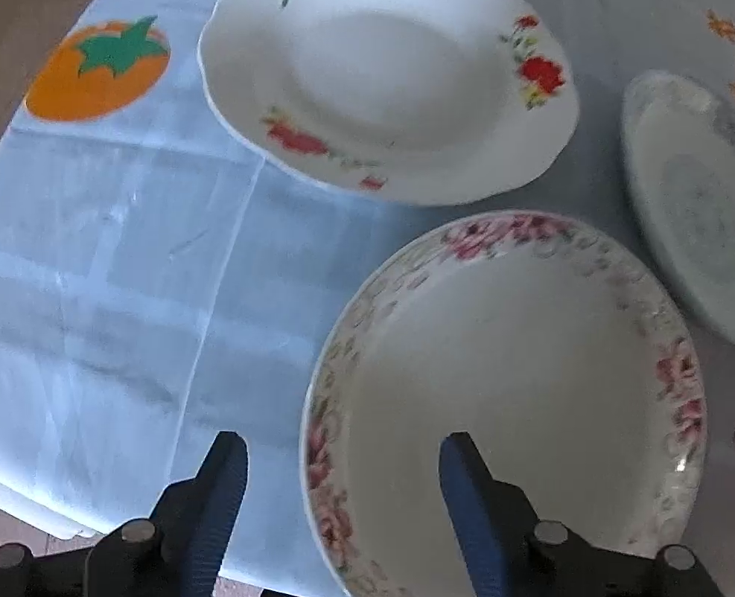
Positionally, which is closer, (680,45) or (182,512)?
(182,512)

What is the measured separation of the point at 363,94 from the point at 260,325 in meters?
0.120

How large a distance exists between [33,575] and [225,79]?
0.185 meters

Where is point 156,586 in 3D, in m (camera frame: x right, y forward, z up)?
(-0.035, 0.059, -0.048)

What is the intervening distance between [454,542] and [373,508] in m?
0.040

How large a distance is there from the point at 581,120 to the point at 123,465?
0.283 metres

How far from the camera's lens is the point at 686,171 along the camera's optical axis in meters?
0.224

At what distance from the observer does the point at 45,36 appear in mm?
1130

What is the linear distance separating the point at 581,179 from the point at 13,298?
281mm

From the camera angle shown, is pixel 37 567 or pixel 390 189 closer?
pixel 37 567

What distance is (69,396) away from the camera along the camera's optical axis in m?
0.155

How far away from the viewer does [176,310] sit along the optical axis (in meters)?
0.171

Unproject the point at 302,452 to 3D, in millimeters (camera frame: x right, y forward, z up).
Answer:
(-20, 133, -47)

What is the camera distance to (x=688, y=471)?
0.510ft

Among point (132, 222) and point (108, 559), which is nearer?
point (108, 559)

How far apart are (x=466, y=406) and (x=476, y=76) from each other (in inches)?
6.55

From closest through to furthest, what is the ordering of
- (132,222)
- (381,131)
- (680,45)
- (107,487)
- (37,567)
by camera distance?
(37,567)
(107,487)
(132,222)
(381,131)
(680,45)

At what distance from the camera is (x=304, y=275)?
0.595 ft

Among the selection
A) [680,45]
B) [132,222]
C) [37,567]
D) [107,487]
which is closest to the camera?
[37,567]

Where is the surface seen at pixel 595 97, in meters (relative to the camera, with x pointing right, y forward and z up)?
(0.138, 0.233, 0.122)

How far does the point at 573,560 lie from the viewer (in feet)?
0.209

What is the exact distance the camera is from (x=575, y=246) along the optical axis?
0.174 metres

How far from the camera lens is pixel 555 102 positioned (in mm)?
191
